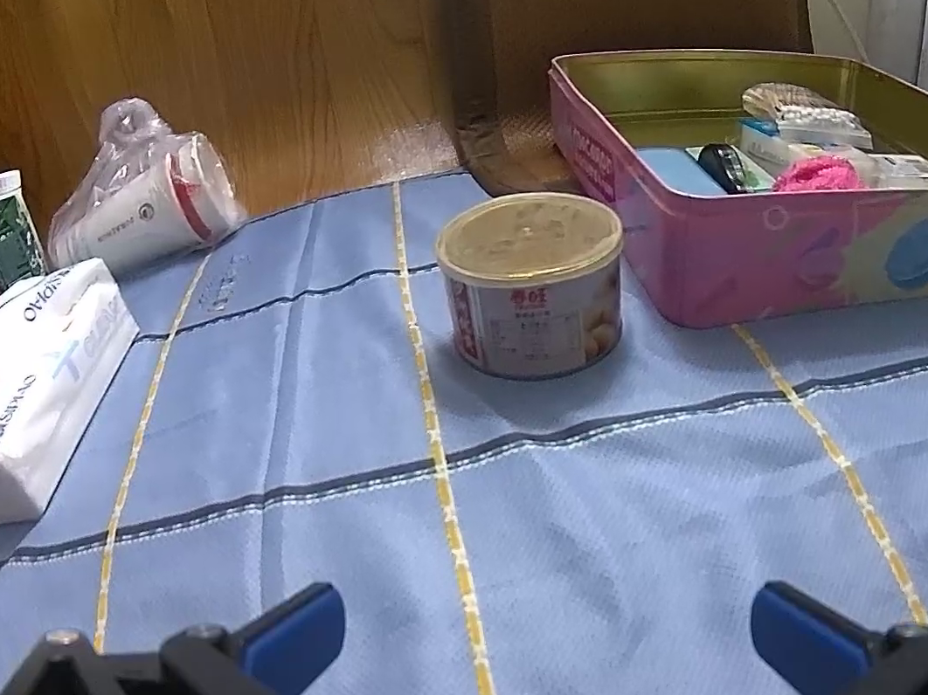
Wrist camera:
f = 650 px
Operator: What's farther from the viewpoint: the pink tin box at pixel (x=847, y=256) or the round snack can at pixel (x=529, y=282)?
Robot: The pink tin box.
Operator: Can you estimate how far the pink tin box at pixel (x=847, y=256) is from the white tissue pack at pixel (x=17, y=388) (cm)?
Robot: 41.8 centimeters.
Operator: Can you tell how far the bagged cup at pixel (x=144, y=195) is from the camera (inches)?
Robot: 15.3 inches.
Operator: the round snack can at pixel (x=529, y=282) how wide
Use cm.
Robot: 7.4 centimeters.
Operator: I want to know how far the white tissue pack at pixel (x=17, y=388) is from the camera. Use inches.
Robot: 9.3 inches.
